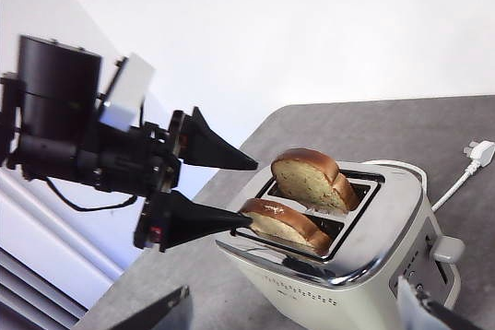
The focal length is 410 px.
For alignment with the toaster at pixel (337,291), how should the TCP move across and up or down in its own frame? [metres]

0.036 m to the right, then 0.128 m down

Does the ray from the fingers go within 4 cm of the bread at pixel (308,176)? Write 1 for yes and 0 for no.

0

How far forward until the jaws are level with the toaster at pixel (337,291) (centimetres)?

21.2 cm

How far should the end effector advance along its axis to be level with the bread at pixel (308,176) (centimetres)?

32.8 cm

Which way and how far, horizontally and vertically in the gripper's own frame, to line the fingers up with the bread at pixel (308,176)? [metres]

0.012 m to the right, then 0.052 m down

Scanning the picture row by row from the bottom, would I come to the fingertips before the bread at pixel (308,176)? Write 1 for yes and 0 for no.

1

